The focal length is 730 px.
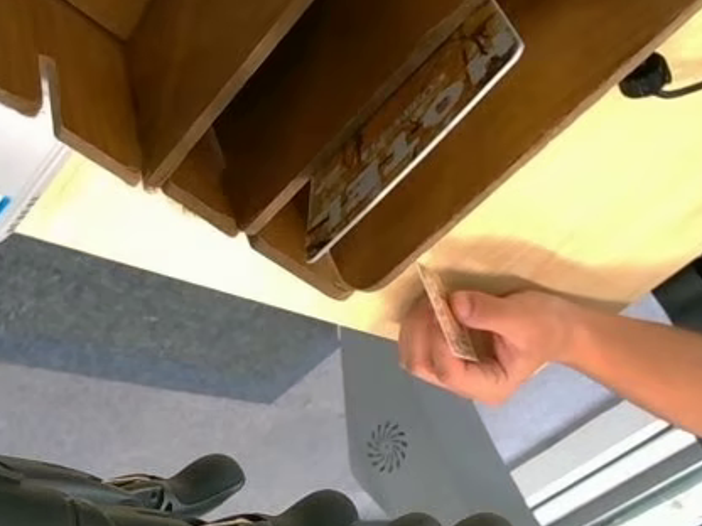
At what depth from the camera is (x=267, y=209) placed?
0.516 ft

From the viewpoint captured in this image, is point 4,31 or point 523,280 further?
point 523,280

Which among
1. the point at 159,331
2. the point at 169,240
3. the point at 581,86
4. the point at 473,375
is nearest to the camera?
the point at 581,86

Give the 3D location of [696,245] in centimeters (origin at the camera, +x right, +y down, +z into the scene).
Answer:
(23.3, -1.2, 50.3)

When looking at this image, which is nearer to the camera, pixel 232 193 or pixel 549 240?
pixel 232 193

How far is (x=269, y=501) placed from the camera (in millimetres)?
2907

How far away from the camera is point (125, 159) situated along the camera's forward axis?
0.153m

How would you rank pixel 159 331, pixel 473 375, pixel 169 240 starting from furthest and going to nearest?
pixel 159 331
pixel 473 375
pixel 169 240

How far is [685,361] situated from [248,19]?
1.440 feet

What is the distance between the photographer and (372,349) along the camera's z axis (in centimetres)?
136.7

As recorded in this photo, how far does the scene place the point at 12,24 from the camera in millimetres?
156

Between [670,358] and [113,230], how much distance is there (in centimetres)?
37.0

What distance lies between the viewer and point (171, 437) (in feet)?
7.228

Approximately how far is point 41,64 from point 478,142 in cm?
9.5

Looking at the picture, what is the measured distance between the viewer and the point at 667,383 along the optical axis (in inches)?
19.20

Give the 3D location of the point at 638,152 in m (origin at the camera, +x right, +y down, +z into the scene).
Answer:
(0.152, -0.058, 0.395)

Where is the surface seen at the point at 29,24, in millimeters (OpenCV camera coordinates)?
(-72, -53, 160)

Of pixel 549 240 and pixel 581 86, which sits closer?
pixel 581 86

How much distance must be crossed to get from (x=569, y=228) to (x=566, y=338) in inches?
2.70

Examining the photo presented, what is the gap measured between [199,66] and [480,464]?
46.90 inches

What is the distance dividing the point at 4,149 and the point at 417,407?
1.097 meters

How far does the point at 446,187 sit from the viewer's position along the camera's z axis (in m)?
0.156

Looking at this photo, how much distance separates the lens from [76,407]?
1902mm
